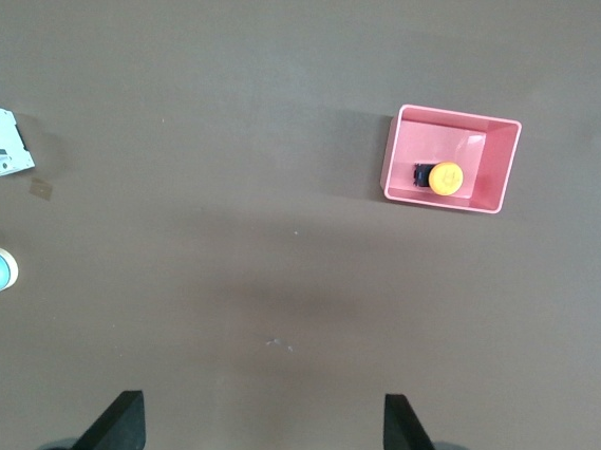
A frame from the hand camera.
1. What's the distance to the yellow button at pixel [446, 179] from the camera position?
It's roughly 470mm from the lens.
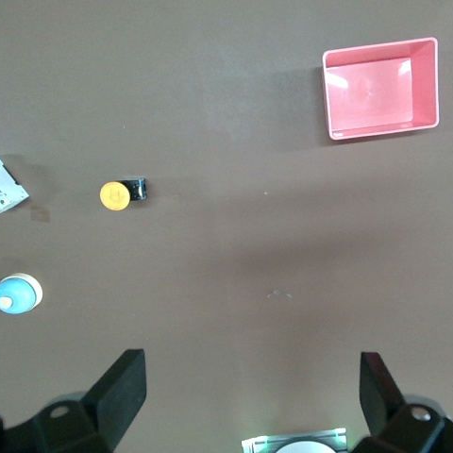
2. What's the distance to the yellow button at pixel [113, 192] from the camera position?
It's roughly 482mm from the lens.
